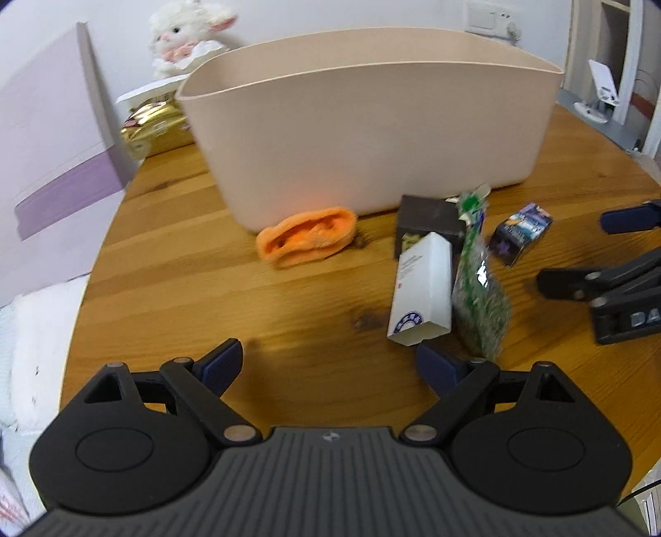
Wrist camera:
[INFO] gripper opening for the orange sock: 3.3 cm.
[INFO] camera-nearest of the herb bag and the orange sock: The herb bag.
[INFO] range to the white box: 15.1 cm.
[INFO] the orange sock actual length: 6.4 cm.
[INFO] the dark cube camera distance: 17.9 cm.
